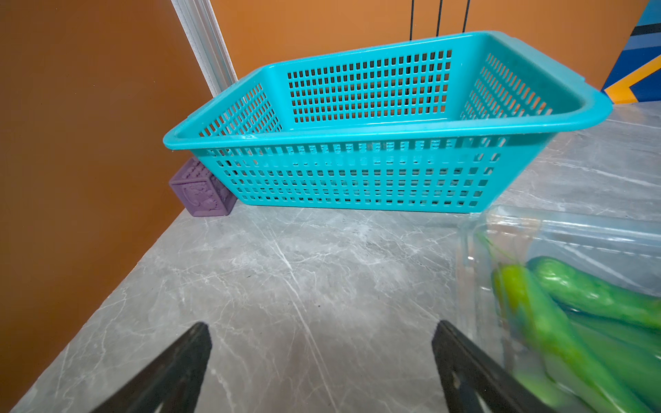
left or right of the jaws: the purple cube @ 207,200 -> left
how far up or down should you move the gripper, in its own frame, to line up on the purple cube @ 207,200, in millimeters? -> down 40mm
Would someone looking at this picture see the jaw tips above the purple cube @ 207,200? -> no
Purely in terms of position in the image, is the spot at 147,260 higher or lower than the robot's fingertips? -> higher
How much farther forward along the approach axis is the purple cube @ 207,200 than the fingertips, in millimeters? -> 198mm
